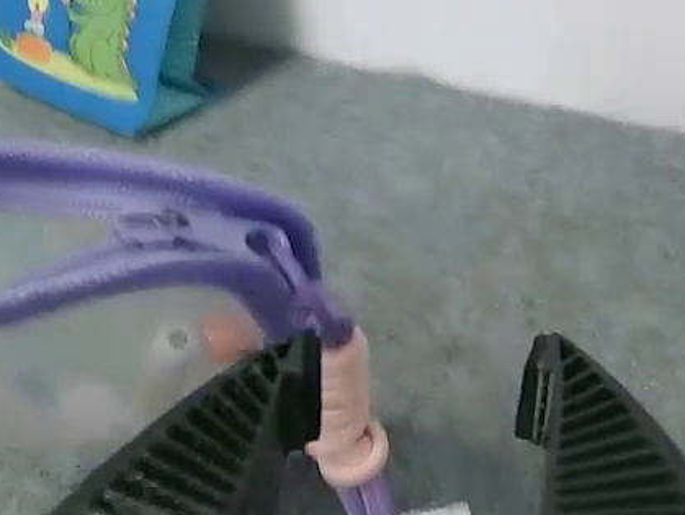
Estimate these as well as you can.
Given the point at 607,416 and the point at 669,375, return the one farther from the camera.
The point at 669,375, I'd say.

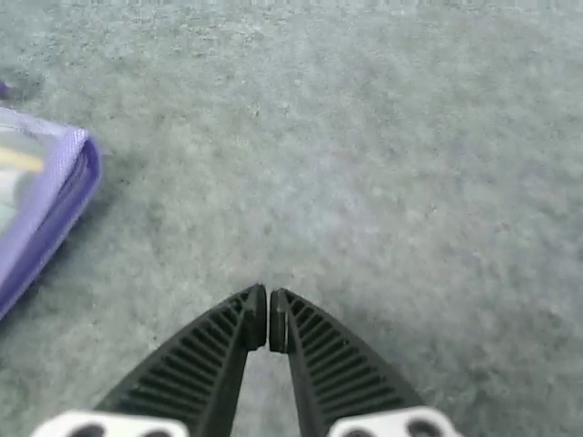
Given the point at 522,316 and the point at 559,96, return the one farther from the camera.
The point at 559,96, I'd say.

